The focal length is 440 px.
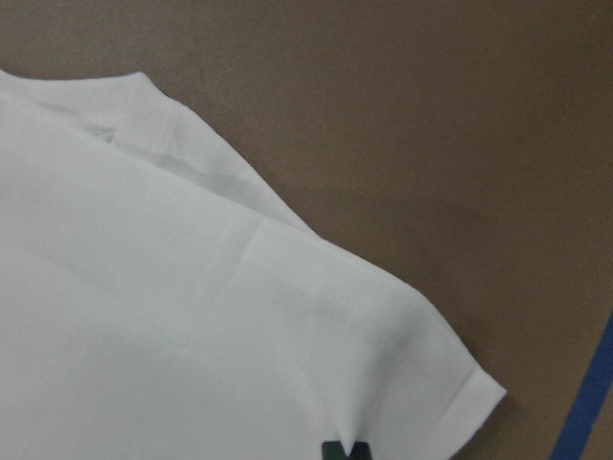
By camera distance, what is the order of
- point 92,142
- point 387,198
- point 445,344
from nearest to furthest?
point 445,344, point 387,198, point 92,142

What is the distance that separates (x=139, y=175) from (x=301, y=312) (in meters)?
0.101

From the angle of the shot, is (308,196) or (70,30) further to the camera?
(70,30)

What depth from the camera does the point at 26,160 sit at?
0.219 m

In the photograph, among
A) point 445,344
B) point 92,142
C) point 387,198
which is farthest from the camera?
point 92,142

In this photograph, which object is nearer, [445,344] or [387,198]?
[445,344]

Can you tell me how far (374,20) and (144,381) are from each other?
7.68 inches

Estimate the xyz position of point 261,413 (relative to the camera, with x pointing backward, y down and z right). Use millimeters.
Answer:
(-182, 76, -19)

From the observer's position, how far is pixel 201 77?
8.48 inches

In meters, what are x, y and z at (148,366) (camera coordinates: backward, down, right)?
(-0.197, 0.061, -0.070)

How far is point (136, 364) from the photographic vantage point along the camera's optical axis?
0.198m

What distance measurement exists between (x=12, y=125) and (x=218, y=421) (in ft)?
0.582

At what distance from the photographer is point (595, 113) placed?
0.187m

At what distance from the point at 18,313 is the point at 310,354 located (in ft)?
0.466

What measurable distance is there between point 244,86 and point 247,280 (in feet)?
0.303

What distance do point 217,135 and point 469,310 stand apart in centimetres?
13.7

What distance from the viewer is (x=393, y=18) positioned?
20.5cm

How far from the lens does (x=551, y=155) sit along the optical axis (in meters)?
0.187

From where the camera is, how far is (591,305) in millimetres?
177

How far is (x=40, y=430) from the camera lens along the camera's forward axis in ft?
0.648

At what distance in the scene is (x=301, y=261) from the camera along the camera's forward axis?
186mm

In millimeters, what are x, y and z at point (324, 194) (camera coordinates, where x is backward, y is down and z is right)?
(-198, -15, 7)
